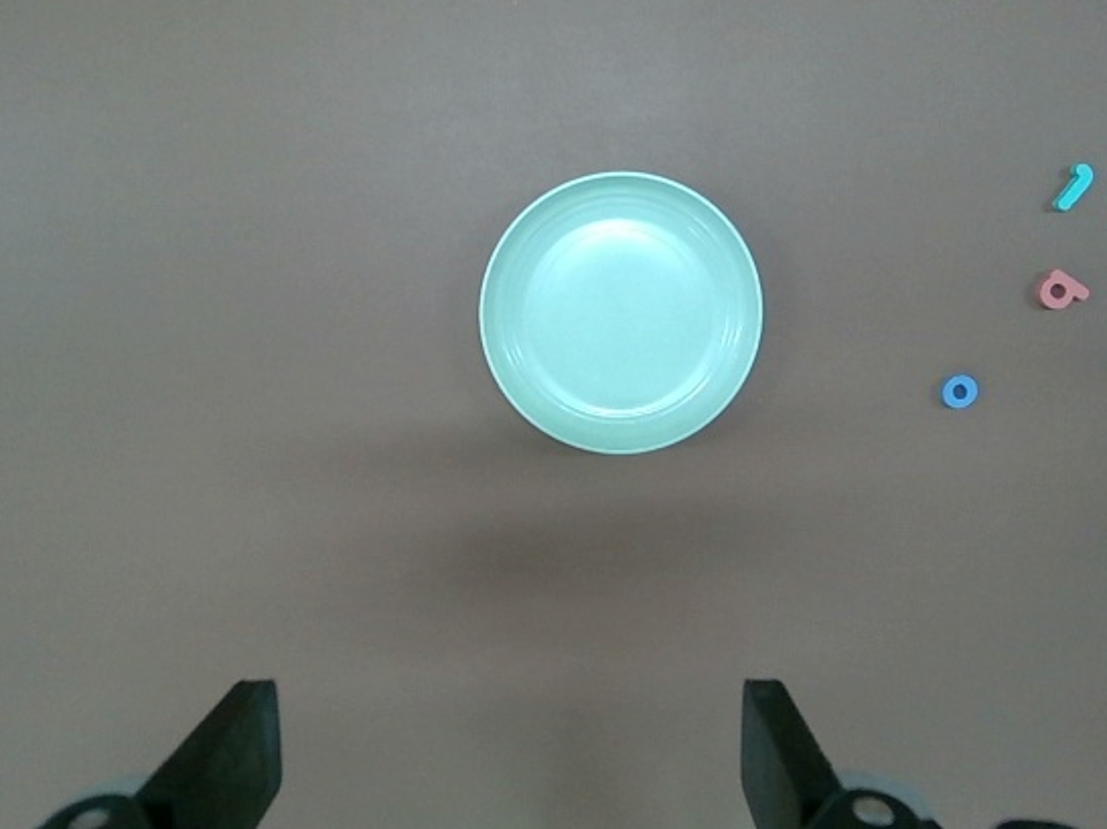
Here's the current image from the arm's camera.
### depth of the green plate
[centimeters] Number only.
56.6

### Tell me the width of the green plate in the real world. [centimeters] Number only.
19.5

